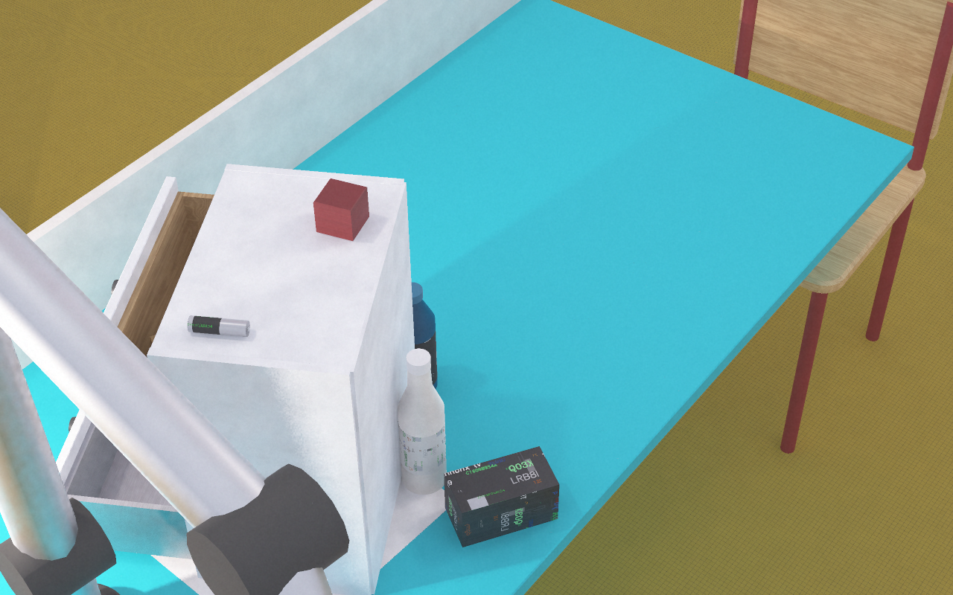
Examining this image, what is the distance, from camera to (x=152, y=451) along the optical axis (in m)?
1.262

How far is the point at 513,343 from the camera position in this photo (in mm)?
2180

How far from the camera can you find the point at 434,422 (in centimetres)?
188.8

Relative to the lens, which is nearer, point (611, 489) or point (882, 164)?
point (611, 489)

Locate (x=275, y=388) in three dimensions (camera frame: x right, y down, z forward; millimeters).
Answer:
(-217, 98, 1613)

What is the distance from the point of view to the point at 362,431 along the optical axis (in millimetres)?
1675

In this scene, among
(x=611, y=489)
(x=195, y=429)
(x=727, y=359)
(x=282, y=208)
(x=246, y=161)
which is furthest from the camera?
(x=246, y=161)

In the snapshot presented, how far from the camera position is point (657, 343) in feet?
7.144

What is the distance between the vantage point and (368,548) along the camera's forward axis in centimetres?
180.0

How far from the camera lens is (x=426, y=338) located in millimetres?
2029

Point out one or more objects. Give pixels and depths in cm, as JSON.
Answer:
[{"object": "bottle", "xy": [421, 428], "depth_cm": 188.7}, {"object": "battery", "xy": [218, 326], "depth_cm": 161.4}]

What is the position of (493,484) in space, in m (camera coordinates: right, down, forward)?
(0.021, 0.238, 1.898)

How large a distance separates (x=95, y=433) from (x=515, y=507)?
549mm

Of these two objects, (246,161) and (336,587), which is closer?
(336,587)

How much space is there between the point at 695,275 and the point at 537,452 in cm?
49.0

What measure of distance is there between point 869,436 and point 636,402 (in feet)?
3.381

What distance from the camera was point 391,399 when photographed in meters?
1.859

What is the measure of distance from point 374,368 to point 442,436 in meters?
0.241
